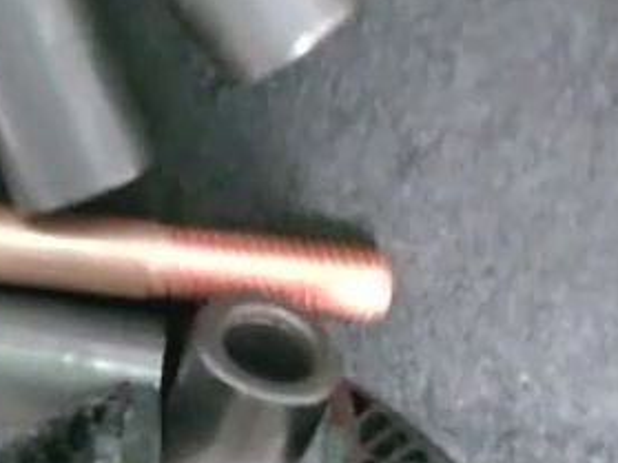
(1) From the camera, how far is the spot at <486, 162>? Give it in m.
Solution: roughly 0.136 m
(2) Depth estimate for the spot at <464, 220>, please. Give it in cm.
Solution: roughly 13.8 cm
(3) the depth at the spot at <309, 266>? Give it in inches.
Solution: roughly 5.2 in
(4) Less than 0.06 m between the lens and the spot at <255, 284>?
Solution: no
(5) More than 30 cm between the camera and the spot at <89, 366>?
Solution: no
